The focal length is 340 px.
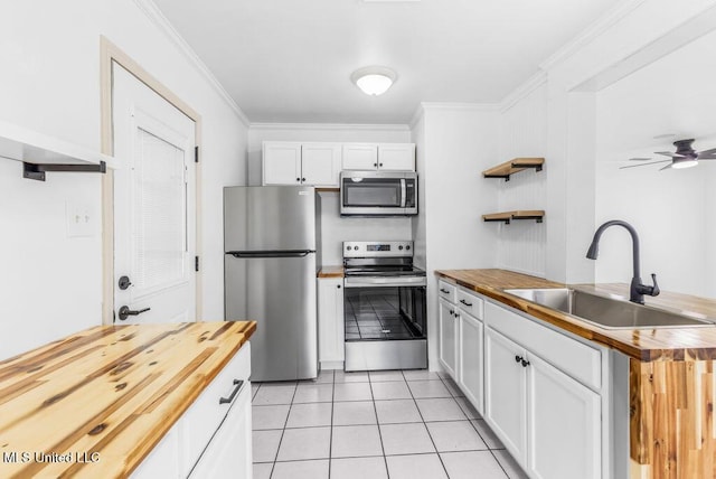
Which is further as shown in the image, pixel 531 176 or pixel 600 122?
pixel 531 176

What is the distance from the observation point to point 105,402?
70 cm

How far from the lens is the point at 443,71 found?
2.48 meters

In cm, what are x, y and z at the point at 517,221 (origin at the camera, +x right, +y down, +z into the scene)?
(137, -16, 288)

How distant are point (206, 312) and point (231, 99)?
1.81m

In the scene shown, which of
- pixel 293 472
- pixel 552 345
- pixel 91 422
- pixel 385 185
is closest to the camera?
pixel 91 422

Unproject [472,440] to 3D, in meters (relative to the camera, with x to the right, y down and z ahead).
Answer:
(0.69, 1.21, 2.02)

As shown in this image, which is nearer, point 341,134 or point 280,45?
point 280,45

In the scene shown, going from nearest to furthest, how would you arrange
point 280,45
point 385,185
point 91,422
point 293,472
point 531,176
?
1. point 91,422
2. point 293,472
3. point 280,45
4. point 531,176
5. point 385,185

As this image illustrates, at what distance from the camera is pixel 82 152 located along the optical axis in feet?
3.18

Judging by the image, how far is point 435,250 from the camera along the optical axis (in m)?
3.10

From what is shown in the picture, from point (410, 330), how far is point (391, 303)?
0.31m

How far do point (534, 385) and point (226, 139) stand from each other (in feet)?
9.23

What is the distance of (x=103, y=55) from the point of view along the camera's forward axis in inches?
54.4

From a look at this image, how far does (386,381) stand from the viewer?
9.29 ft

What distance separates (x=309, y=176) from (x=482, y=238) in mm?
1770

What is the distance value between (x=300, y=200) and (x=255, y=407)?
5.31 ft

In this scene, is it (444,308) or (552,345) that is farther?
(444,308)

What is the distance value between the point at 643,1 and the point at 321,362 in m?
3.15

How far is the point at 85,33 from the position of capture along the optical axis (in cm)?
129

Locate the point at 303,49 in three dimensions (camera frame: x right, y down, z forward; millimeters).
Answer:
(-349, -1220, 2160)

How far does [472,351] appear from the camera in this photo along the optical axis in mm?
2232

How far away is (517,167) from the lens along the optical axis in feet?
8.52
